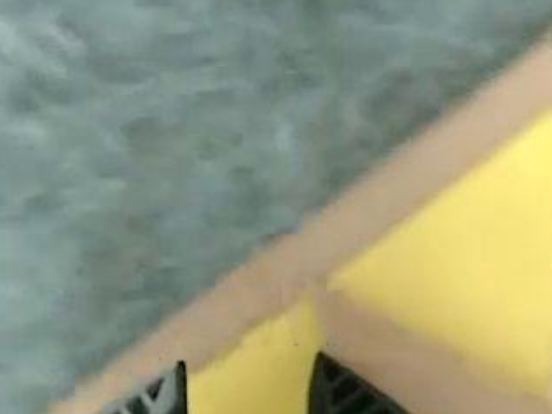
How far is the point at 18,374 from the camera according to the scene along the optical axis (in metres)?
0.131

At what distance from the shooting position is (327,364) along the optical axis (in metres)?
0.119

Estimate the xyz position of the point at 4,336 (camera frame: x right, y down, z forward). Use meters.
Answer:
(-0.046, 0.022, 0.132)

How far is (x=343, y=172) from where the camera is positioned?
134mm

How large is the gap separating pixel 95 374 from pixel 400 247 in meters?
0.055

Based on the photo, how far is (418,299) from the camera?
0.124 metres

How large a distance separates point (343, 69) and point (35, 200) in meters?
0.056

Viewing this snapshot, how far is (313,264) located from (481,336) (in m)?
0.029

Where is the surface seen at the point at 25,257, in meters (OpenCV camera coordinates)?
(-0.042, 0.008, 0.132)

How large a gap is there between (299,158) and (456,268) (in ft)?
0.103

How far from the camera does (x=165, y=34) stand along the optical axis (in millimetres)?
134

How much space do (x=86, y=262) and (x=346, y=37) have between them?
5.7 centimetres

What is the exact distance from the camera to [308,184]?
13.4 centimetres

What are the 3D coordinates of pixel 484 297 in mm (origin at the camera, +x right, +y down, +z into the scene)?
(33, 14, 124)

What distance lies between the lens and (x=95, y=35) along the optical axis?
0.440 feet

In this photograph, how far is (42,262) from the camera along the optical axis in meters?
0.132

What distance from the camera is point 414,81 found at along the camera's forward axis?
0.135 meters

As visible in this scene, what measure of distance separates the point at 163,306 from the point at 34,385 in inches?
1.01
